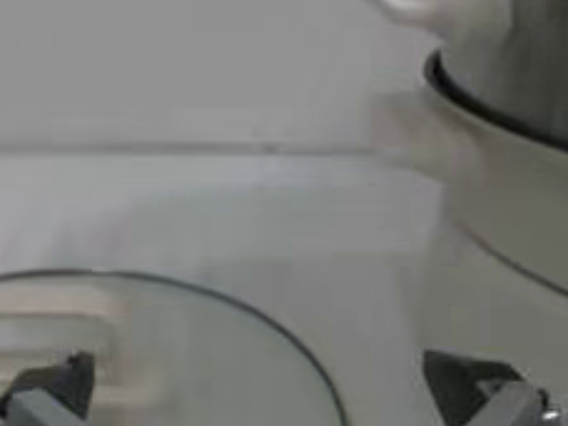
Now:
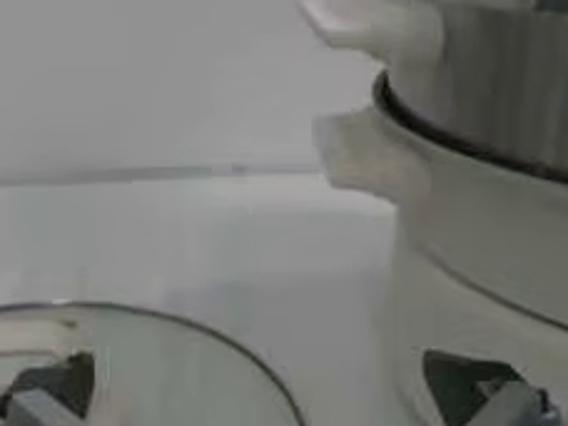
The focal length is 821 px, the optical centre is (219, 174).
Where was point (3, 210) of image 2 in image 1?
[33, 177]
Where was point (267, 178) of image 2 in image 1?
[297, 159]
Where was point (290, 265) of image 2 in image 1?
[321, 245]
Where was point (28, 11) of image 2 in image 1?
out of view
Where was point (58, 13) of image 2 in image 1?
out of view
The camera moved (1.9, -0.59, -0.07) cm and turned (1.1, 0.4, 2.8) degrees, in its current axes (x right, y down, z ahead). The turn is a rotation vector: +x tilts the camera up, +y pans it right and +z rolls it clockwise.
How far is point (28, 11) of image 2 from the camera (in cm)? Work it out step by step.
In image 1: out of view, so can't triangulate
Depth by eye ≈ 66.7 cm
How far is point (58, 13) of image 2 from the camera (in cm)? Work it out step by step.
In image 1: out of view, so can't triangulate
Depth by eye ≈ 66.9 cm
